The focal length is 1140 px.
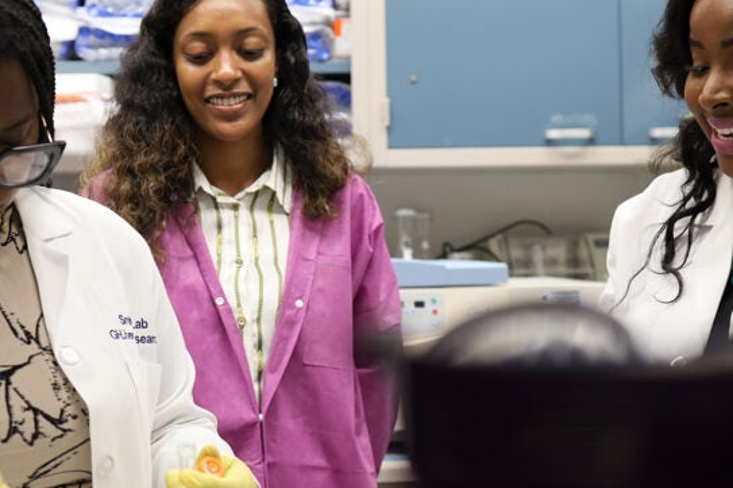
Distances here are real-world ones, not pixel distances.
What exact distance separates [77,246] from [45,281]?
2.8 inches

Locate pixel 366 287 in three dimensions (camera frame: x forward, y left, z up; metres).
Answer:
(2.08, 0.00, -0.08)

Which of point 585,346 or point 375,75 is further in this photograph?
point 375,75

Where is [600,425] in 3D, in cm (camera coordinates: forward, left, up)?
(37, -8, -6)

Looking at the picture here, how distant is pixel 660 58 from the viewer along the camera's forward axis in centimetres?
156

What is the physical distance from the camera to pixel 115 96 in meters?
2.13

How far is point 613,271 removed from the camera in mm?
1507

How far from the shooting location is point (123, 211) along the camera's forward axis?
6.31 ft

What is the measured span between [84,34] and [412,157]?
902mm

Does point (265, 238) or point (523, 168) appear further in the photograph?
point (523, 168)

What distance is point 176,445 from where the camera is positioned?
1227mm

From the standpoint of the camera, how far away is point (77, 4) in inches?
115

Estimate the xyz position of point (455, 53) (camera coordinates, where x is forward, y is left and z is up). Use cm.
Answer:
(304, -24, 51)

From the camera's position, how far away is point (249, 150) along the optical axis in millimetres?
2080

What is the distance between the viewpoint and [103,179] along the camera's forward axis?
2032 mm

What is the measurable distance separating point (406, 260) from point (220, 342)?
102 cm

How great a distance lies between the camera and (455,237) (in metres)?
3.41

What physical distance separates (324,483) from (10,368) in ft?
2.96

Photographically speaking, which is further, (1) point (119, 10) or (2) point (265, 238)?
(1) point (119, 10)

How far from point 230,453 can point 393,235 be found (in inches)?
86.0

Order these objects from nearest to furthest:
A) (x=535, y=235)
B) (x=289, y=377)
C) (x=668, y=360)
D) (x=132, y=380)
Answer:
1. (x=668, y=360)
2. (x=132, y=380)
3. (x=289, y=377)
4. (x=535, y=235)

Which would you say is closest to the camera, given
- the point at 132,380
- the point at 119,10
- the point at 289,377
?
the point at 132,380

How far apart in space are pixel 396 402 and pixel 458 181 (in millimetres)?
2993
